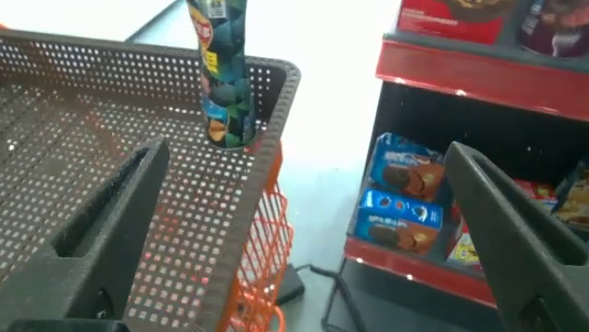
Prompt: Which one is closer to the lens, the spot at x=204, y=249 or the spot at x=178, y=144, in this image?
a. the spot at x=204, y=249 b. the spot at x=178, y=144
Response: a

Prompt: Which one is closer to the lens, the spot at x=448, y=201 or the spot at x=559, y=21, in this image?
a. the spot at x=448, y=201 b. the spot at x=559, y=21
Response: b

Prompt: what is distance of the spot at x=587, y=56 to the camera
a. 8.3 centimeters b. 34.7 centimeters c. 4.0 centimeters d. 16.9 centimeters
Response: b

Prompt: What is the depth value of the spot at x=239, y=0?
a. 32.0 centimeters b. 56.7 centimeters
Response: a

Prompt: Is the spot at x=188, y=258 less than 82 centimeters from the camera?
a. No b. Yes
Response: b

